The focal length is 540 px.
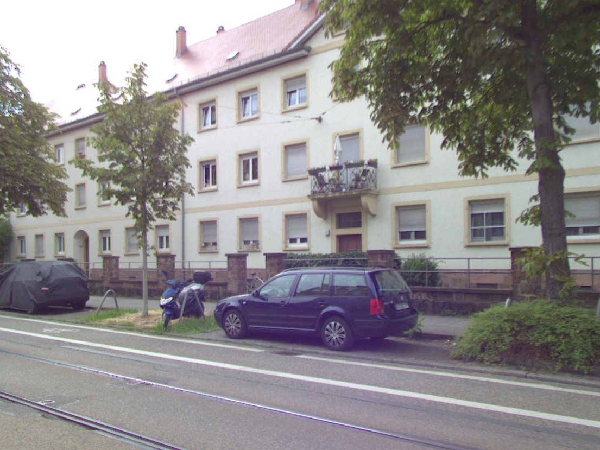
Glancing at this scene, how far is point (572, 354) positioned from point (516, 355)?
28.4 inches

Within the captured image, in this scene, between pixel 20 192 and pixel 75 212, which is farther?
pixel 75 212

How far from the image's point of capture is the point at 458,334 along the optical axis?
1095cm

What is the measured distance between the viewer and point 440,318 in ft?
44.3

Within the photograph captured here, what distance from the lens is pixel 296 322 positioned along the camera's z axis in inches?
401

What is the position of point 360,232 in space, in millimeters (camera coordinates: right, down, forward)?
(2359, 277, 21875)

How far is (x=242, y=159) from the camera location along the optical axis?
26.0 meters

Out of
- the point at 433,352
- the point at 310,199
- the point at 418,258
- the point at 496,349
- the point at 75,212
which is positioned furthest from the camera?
the point at 75,212

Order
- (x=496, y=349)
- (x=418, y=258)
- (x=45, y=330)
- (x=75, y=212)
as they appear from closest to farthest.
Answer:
(x=496, y=349) < (x=45, y=330) < (x=418, y=258) < (x=75, y=212)

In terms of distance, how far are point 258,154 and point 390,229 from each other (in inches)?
297

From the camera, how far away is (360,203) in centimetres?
2205

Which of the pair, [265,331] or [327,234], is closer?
[265,331]

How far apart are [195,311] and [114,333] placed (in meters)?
2.06

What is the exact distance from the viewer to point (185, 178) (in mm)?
14545

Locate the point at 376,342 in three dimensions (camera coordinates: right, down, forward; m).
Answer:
(1.46, 2.20, 10.49)

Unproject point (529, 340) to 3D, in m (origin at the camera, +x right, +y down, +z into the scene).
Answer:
(3.35, 1.65, 8.26)

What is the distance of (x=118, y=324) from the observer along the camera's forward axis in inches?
548

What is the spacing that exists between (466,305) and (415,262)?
4263 mm

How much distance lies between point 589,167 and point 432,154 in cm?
498

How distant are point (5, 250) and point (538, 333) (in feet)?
131

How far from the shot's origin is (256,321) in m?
10.8

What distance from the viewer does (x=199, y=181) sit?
27.5 m

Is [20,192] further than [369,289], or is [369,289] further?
[20,192]
